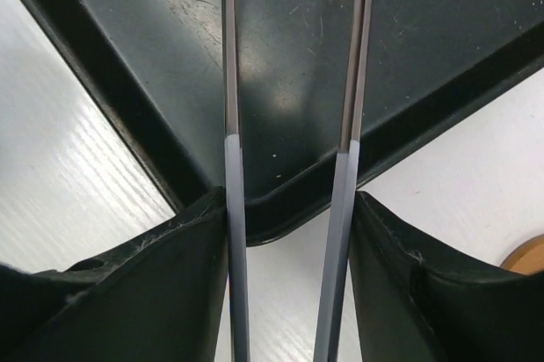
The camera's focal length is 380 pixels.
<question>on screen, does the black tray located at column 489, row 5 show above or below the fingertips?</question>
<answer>The black tray located at column 489, row 5 appears above the fingertips in the image.</answer>
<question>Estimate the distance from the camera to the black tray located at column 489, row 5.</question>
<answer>It's about 20.3 centimeters away.</answer>
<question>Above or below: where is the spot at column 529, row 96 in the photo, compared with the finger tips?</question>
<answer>In the photo, the spot at column 529, row 96 is above the finger tips.</answer>
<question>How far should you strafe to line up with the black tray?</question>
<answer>10.7 centimeters right, roughly.</answer>
